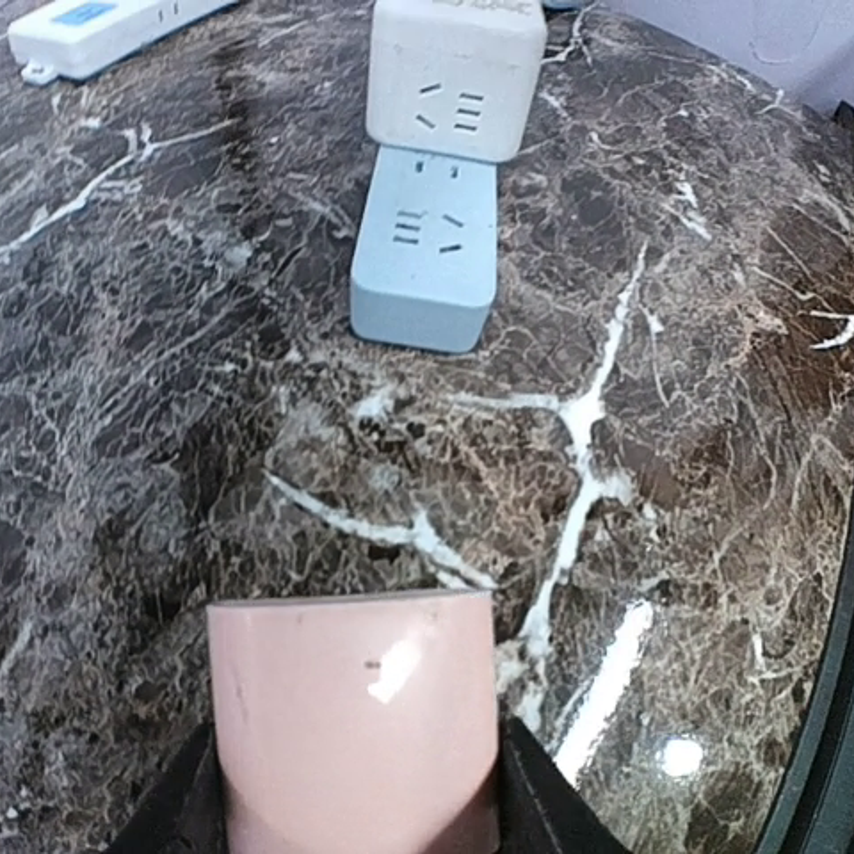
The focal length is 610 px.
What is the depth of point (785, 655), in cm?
14.7
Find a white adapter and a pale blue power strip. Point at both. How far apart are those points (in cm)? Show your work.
White adapter: pixel (452, 66), depth ≈ 17.3 cm
Pale blue power strip: pixel (426, 258), depth ≈ 17.9 cm
Gap across the image ≈ 6.7 cm
Depth gap = 17.9 - 17.3 = 0.6 cm
Straight-line distance = √(gap across the image² + depth gap²) = √(6.7² + 0.6²) = 6.7 cm
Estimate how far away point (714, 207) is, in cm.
25.2
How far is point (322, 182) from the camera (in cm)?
23.9
